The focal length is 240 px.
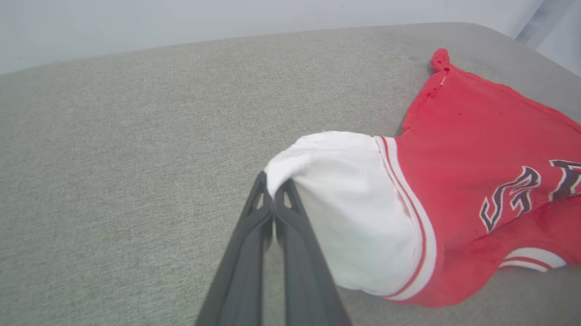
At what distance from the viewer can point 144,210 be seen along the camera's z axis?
0.616 ft

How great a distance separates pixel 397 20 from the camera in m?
0.691

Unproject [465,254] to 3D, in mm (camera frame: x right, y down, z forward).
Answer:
(141, 74, 190)

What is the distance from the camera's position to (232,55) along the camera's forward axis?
1.158ft

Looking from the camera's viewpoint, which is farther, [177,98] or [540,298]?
[177,98]

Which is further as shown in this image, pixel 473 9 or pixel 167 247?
pixel 473 9

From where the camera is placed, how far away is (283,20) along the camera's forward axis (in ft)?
1.950

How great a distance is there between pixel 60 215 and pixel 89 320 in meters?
0.087

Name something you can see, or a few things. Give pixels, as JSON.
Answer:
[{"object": "garment", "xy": [461, 153]}]

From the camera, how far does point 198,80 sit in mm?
299

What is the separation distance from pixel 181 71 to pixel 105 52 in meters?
0.364

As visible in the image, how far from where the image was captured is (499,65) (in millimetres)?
389

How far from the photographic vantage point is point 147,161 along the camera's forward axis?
215 millimetres

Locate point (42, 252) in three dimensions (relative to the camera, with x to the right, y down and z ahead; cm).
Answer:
(-18.2, 6.6, 16.3)

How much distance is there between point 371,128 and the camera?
26.1cm

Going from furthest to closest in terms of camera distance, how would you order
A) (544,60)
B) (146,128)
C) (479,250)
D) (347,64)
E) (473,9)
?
(473,9)
(544,60)
(347,64)
(146,128)
(479,250)

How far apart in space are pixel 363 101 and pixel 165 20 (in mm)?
495

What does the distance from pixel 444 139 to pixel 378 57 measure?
0.182 metres
